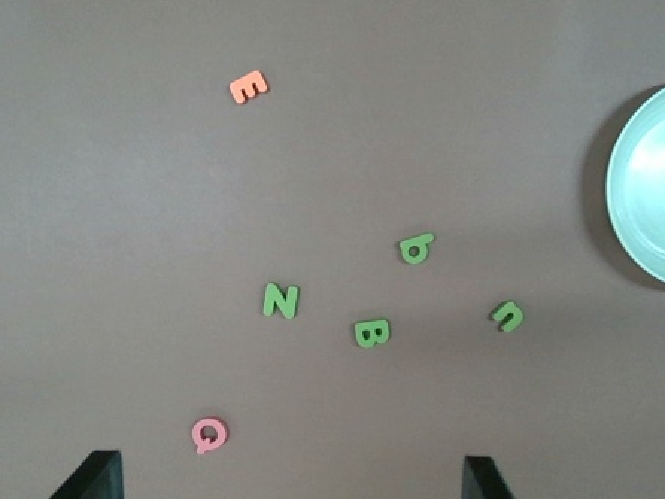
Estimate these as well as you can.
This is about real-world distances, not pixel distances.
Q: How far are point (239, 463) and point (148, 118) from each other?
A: Approx. 34.7 centimeters.
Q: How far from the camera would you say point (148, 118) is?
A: Approx. 54.3 centimeters.
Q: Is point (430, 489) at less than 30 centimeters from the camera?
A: No.
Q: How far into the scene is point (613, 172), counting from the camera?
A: Approx. 53.3 centimeters.
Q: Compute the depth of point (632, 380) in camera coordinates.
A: Approx. 56.6 centimeters.
